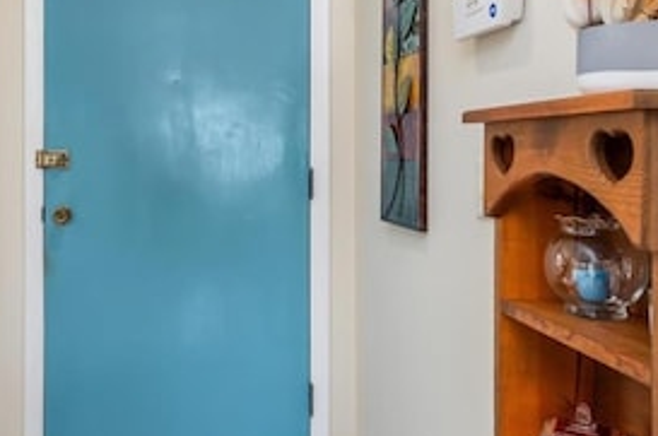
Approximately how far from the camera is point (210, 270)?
290 centimetres

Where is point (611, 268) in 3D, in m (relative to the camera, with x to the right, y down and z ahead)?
(0.37, 0.06, 1.19)

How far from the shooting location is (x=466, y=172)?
1.92 metres

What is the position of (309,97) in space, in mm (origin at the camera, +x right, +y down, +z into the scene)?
(-74, -438, 2915)

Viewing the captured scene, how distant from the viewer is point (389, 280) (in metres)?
2.56

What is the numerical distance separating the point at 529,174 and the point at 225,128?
1839 mm

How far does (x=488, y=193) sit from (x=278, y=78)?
1717 millimetres

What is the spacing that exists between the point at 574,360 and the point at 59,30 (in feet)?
6.85

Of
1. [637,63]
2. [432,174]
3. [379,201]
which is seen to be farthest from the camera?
[379,201]

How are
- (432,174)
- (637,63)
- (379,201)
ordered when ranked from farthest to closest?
(379,201) > (432,174) > (637,63)

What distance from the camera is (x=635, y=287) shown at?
3.86 ft

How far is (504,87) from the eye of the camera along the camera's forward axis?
67.3 inches

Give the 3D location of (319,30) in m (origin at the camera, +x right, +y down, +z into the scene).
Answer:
(-0.04, -0.68, 2.89)

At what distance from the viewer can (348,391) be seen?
10.0 feet

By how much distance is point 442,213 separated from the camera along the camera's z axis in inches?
81.7

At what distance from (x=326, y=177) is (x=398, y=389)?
2.66 feet

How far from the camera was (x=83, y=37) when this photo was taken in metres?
2.72

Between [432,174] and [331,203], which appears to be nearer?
[432,174]

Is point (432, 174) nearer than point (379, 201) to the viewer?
Yes

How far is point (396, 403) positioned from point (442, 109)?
0.94m

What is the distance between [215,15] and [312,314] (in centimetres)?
113

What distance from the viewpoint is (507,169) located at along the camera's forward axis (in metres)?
1.22

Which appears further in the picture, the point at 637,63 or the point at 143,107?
the point at 143,107
